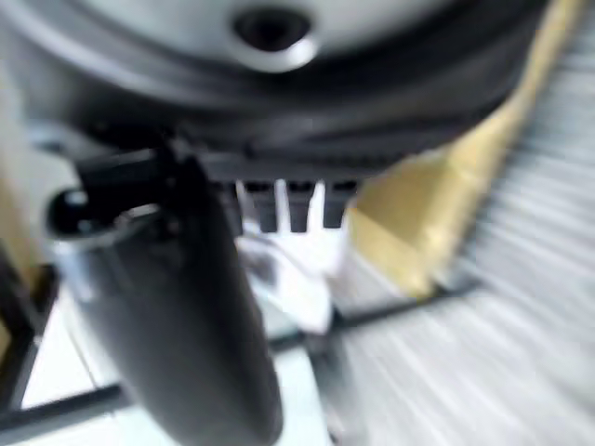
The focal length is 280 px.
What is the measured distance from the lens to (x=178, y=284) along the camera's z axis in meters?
0.060

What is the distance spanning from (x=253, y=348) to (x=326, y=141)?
0.190ft

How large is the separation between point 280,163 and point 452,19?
1.54 inches

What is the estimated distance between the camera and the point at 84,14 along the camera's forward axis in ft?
0.129

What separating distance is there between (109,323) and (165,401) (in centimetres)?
2.6

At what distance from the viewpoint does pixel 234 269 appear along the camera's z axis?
0.072 meters

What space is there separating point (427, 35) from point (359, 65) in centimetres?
1.1

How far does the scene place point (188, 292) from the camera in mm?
61

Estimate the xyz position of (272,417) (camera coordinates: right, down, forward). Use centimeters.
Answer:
(-0.8, 5.9, 9.0)

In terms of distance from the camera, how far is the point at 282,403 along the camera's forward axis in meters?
0.102

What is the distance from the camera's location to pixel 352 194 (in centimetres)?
11.1

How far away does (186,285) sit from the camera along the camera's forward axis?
0.061m

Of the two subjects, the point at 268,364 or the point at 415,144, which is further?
the point at 268,364

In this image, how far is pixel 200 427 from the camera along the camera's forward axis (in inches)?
2.92

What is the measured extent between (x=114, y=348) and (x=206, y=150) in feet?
0.156

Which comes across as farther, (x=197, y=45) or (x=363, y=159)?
(x=363, y=159)

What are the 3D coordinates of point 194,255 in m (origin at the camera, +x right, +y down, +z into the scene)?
(-0.022, 0.005, 0.061)

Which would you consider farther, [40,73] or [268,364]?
[268,364]

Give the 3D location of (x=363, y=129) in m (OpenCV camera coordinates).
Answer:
(0.013, -0.020, 0.056)

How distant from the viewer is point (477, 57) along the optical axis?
0.048 metres

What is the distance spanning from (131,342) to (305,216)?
112 mm
